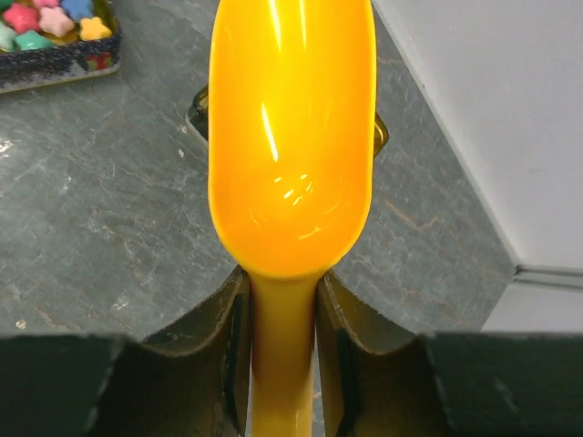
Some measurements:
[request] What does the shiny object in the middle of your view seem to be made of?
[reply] Smooth, glossy plastic.
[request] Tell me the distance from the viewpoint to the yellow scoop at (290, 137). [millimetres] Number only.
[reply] 121
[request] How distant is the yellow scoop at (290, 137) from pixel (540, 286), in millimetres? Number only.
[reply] 689
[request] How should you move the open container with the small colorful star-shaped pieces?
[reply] Keep it level so nothing spills.
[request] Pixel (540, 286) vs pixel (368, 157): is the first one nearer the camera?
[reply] No
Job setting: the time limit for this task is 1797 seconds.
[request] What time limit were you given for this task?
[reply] The time limit for this task is 1797 seconds.
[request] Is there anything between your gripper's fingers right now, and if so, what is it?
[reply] Yes, the narrow part of a glossy yellow-orange scoop-like object is between the fingers.
